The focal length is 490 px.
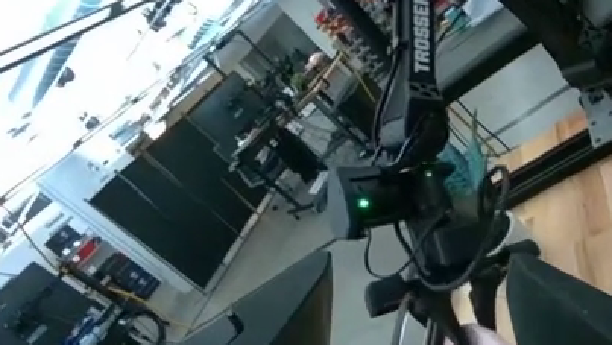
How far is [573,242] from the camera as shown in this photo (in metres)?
0.662

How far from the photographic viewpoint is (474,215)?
1.653 feet

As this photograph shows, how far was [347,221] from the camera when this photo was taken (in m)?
0.487

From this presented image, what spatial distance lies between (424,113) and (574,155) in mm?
443

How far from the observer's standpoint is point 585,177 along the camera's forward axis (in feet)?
2.456

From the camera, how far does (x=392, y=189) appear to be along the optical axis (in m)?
0.500

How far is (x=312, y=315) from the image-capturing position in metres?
0.083

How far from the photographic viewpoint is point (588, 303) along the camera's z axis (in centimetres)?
7.3

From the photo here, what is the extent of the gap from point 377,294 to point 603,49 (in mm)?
452

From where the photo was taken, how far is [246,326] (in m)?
0.072

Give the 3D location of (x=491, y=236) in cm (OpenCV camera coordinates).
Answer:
(18.4, 6.3, 46.7)

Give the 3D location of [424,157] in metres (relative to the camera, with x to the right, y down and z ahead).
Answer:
(0.124, -0.016, 0.501)

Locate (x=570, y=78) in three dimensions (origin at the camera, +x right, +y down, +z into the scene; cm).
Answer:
(37.1, -13.3, 64.9)

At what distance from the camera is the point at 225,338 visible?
69mm

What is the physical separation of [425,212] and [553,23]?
32.0 centimetres

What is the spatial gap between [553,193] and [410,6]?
0.456 metres
